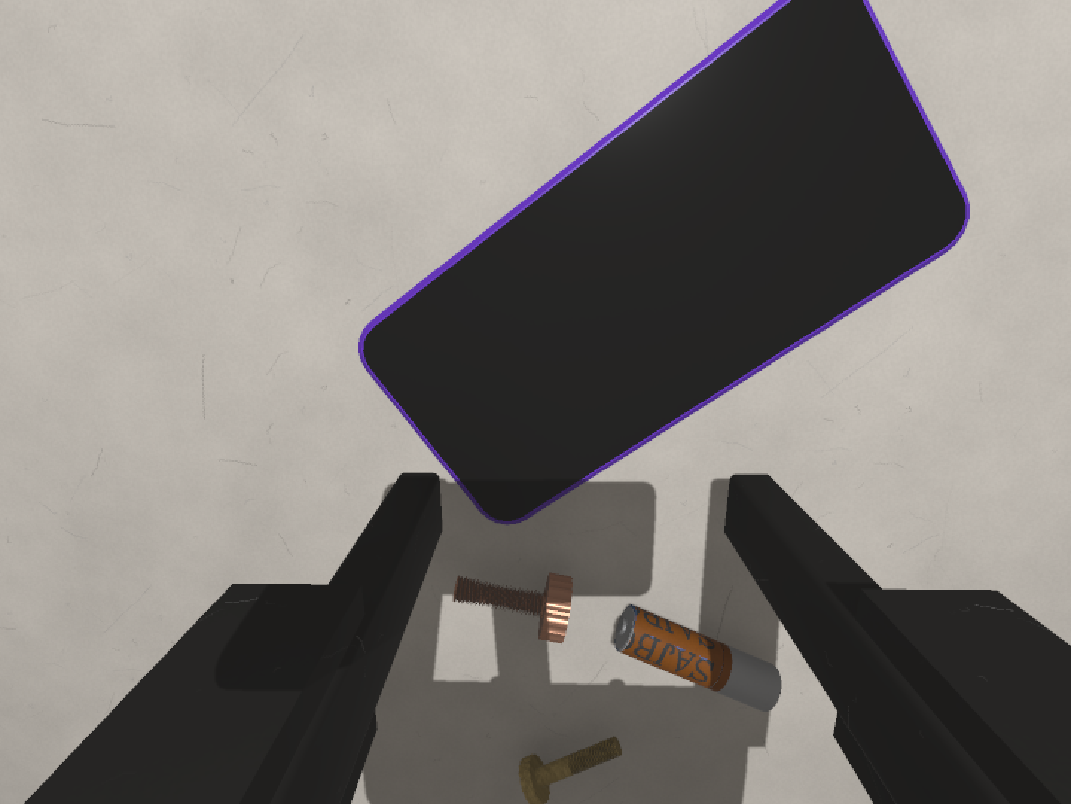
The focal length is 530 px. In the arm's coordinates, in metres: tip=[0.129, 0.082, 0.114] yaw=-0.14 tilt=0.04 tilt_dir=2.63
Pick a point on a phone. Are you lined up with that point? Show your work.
Phone: pixel (673, 259)
Where the gripper would land: (581, 480)
Gap right in the picture: about 0.021 m
Gap up in the picture: about 0.064 m
Picture right, in the arm's axes = (cos(yaw), sin(yaw)) = (cos(-0.14), sin(-0.14)) = (0.990, -0.140)
Picture up, in the arm's axes = (-sin(yaw), cos(yaw)) = (0.140, 0.990)
Move = gap right * picture right + gap up * picture up = 0.021 * (0.990, -0.140) + 0.064 * (0.140, 0.990) = (0.030, 0.060) m
New position = tip + move = (0.129, 0.082) + (0.030, 0.060) = (0.159, 0.142) m
Distance to move = sqrt(0.030^2 + 0.060^2) = 0.067 m
Lined up (within 0.02 m)? 0.067 >= 0.02, so no
